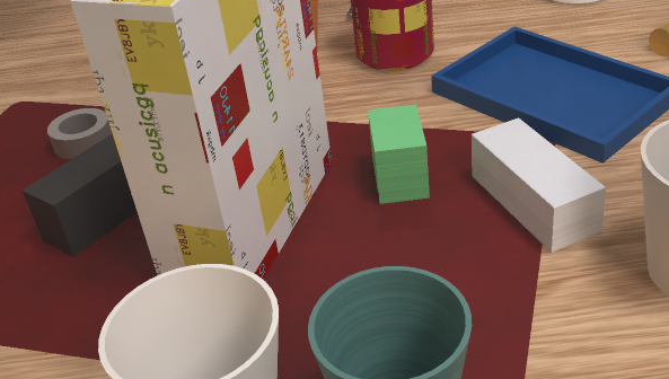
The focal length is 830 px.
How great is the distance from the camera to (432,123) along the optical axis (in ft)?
2.26

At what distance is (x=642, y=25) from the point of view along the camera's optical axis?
2.589ft

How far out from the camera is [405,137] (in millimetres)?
593

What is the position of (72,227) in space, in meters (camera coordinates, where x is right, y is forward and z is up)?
(-0.182, 0.592, -0.026)

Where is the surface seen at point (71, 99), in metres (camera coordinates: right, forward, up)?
(-0.243, 0.788, 0.083)

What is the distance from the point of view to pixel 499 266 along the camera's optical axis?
0.54m

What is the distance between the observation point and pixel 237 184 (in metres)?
0.51

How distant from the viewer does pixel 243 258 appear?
1.721 ft

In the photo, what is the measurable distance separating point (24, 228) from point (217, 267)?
0.25m

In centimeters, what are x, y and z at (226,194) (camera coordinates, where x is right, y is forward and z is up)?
(-6.3, 49.2, -0.3)

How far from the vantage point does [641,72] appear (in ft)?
2.26

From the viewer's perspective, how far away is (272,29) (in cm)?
52.5

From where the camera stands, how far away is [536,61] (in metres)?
0.75
